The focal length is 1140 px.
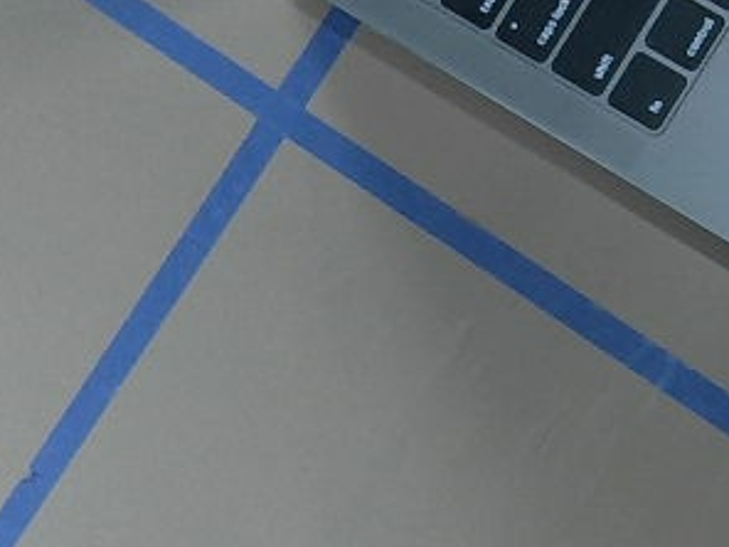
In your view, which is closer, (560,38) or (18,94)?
(560,38)

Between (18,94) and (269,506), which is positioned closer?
(269,506)

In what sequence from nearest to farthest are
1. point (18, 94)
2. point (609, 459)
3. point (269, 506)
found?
1. point (609, 459)
2. point (269, 506)
3. point (18, 94)

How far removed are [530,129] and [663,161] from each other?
4.0 centimetres

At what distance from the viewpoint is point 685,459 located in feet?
1.015

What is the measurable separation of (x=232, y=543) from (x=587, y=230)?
0.138 metres

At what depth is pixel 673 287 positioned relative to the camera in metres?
0.315

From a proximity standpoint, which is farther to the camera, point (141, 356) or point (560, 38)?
point (141, 356)

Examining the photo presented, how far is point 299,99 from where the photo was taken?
34.5 cm

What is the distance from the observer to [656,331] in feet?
1.032

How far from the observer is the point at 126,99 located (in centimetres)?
35.8

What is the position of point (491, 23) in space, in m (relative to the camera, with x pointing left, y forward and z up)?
(-0.036, 0.328, 0.072)

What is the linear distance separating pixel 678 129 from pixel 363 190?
9.2 centimetres

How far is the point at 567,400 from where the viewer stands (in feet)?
1.045

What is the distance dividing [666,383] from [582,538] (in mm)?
50

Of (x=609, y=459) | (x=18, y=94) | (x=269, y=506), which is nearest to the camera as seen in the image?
(x=609, y=459)

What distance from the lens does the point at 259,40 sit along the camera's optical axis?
350 mm

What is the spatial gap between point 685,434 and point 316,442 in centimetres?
10.6

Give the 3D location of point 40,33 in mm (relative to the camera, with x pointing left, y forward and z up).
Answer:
(99, 366, 74)

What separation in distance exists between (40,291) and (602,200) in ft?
0.563

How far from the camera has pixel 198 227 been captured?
349 millimetres

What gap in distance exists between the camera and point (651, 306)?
31.5 cm

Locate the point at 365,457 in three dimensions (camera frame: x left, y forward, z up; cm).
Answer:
(0.0, 33.1, -5.3)
